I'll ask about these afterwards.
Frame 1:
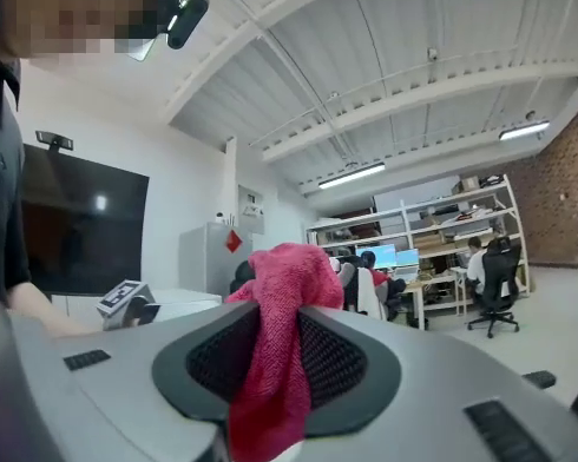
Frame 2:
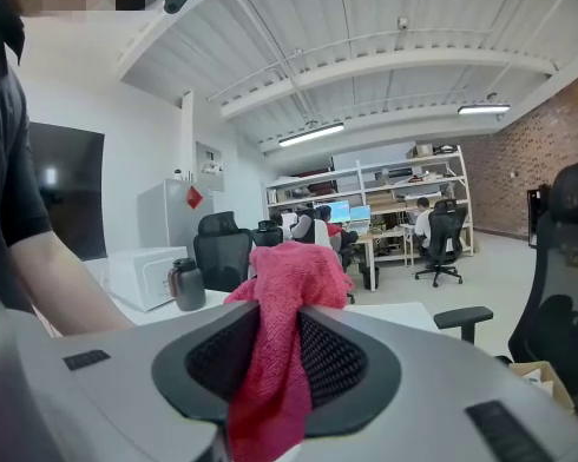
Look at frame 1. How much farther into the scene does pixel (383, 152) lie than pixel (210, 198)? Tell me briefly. Estimated 0.81 meters.
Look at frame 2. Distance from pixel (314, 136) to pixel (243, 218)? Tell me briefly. 1.79 meters
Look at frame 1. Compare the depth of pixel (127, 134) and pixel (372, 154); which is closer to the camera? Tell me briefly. Pixel (127, 134), it seems.
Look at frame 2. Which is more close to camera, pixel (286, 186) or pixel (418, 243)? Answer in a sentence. Pixel (418, 243) is closer.
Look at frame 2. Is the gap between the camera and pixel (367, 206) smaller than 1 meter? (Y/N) N
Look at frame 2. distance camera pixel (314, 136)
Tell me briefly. About 2.68 meters.
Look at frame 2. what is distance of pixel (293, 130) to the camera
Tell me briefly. Depth: 3.22 meters.
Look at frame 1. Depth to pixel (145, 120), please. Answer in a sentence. Its depth is about 1.33 meters.
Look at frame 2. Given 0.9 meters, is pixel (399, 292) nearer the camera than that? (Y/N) N
